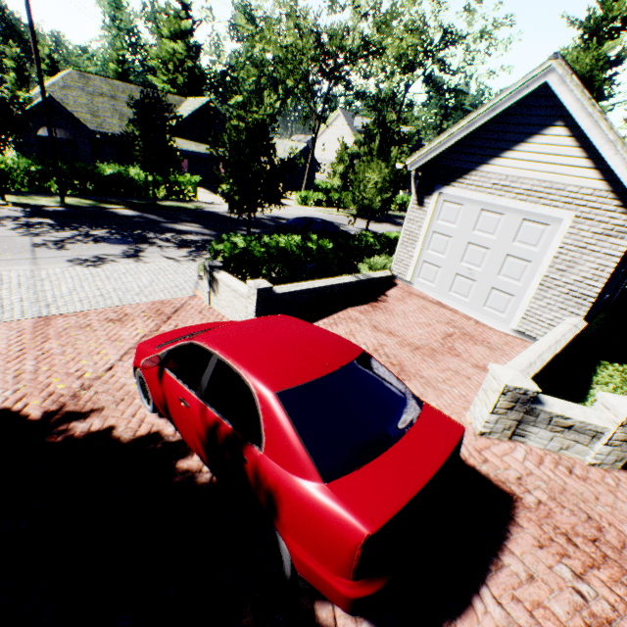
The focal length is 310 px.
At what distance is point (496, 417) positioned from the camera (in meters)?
4.09

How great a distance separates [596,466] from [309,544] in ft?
13.6

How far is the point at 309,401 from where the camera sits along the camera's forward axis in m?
2.68

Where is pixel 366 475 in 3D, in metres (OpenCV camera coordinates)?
(0.39, 1.20, 2.31)

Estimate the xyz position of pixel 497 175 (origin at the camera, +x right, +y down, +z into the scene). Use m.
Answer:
(4.66, -3.49, 7.95)

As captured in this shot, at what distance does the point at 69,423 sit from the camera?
4379mm

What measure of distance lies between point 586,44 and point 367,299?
67.4 ft

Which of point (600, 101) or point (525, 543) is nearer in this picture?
point (525, 543)

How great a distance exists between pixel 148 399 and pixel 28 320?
5.34 metres

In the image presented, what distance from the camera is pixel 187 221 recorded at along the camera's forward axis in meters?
18.5

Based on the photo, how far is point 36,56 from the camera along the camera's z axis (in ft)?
46.6

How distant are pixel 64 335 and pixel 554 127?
1180 centimetres

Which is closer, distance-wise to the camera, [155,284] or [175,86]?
[155,284]

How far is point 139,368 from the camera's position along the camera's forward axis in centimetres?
461

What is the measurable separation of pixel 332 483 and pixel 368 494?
0.85 feet

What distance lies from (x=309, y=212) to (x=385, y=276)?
20353mm

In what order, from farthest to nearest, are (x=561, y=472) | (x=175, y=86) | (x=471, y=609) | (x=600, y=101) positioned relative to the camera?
(x=175, y=86)
(x=600, y=101)
(x=561, y=472)
(x=471, y=609)

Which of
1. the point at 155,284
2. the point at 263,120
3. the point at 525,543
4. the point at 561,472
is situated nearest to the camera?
the point at 525,543

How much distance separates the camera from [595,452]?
3.96m

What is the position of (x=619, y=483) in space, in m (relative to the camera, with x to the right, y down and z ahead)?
(3.77, 2.09, 3.86)

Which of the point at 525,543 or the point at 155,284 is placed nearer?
the point at 525,543

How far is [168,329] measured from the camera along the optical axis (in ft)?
24.9

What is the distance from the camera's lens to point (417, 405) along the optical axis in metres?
3.13
